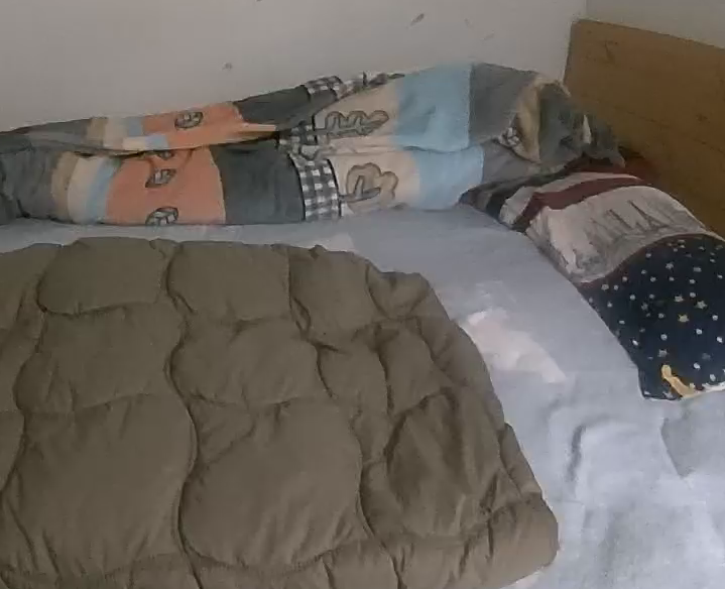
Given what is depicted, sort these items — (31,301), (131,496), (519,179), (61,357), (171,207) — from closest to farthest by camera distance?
(131,496) < (61,357) < (31,301) < (171,207) < (519,179)

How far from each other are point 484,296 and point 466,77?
1.498 ft

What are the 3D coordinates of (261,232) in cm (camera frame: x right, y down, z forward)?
(-14.6, -9.3, 90.9)

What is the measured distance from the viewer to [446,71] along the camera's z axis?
3.423 ft

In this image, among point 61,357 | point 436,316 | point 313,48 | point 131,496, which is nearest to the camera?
point 131,496

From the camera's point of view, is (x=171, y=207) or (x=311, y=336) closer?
(x=311, y=336)

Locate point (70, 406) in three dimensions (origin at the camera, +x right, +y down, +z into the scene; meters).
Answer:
(-0.165, 0.061, 0.317)

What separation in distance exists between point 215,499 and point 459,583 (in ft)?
0.463

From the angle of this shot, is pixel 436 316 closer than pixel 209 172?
Yes

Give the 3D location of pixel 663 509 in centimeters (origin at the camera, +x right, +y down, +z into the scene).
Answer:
(26.2, 15.5, 45.1)

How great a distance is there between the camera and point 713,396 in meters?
0.632

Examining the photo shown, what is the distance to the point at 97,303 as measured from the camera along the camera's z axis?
0.400 meters

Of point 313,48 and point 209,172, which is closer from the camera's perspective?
point 209,172

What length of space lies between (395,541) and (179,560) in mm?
112

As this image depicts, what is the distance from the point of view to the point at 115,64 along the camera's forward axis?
124.2 centimetres

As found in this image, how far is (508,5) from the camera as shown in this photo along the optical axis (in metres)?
1.420

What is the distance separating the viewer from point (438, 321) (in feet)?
1.616

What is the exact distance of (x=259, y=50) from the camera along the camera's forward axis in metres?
1.324

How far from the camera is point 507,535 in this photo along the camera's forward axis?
12.63 inches

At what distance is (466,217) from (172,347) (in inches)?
31.20

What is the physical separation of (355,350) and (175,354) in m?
0.130

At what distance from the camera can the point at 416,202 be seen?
3.330ft

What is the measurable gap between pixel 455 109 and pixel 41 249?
2.454 feet
